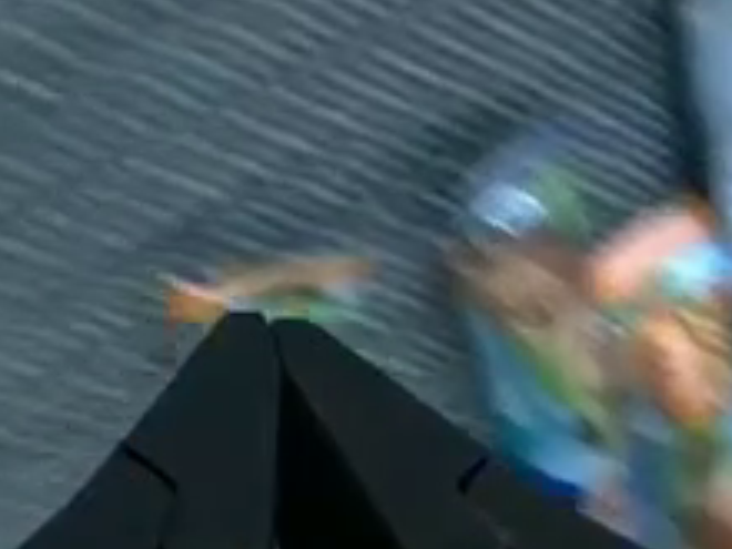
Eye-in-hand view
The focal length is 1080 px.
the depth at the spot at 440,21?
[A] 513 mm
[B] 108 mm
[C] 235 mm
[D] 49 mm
[C]
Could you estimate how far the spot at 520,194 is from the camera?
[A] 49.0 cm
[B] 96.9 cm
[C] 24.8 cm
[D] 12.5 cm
[C]
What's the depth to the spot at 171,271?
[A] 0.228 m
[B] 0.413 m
[A]
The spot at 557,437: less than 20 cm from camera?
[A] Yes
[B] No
[B]
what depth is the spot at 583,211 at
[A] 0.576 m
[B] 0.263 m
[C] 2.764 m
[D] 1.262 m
[B]
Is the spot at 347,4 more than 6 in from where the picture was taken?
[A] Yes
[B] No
[A]
